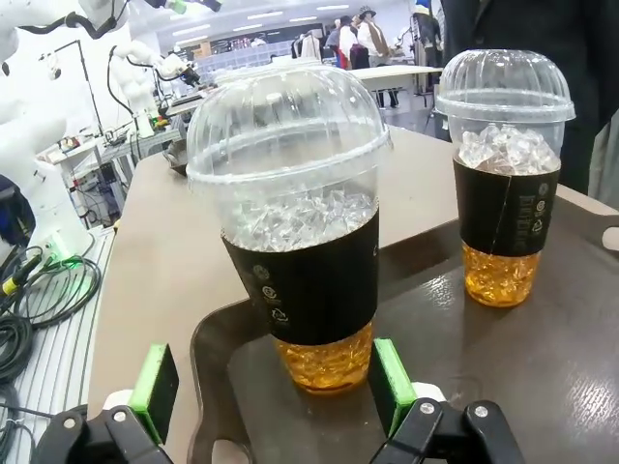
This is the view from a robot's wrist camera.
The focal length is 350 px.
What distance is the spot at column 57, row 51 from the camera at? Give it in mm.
Roughly 1849 millimetres.
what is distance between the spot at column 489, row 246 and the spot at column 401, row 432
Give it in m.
Roughly 0.170 metres.
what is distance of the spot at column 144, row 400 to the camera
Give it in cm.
Roughly 8.6 centimetres.
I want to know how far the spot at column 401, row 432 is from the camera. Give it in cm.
Roughly 7.6 centimetres.
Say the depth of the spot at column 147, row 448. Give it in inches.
Roughly 2.6 inches.
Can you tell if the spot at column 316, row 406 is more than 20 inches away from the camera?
No.
